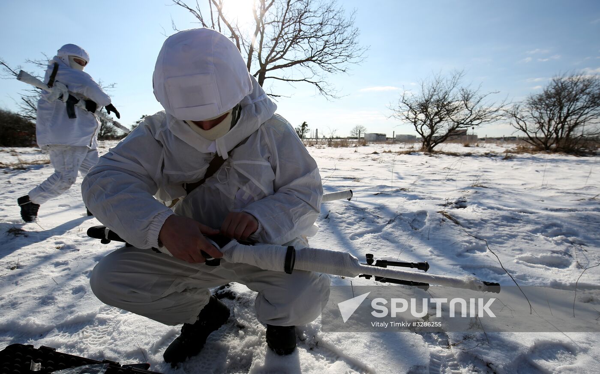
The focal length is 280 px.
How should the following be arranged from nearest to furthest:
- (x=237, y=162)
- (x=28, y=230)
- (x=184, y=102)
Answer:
1. (x=184, y=102)
2. (x=237, y=162)
3. (x=28, y=230)

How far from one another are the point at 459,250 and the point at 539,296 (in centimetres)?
60

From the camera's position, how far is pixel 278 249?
99cm

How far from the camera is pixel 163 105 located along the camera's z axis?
114 centimetres

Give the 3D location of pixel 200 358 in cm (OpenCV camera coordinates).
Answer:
(-47, 81, 130)

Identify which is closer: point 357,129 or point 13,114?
point 13,114

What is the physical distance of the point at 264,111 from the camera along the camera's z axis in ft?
4.27

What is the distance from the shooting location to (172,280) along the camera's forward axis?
1280 mm

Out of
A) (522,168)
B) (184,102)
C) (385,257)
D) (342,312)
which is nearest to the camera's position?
(184,102)

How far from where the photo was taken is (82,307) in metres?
1.64

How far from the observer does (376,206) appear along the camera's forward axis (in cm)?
312

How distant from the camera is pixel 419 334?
1376 millimetres

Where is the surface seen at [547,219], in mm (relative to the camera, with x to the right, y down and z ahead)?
(2267, 300, 2525)

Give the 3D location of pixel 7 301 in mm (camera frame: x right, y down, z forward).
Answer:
(-1786, 697, 1682)

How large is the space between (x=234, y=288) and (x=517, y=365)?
150cm

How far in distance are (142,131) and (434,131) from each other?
480 inches

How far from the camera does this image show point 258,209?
1.21 meters

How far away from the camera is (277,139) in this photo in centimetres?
135

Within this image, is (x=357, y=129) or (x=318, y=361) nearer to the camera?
(x=318, y=361)

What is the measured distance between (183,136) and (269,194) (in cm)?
47

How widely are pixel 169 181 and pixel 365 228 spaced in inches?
73.3

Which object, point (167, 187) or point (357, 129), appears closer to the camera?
point (167, 187)

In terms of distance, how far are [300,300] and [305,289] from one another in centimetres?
5
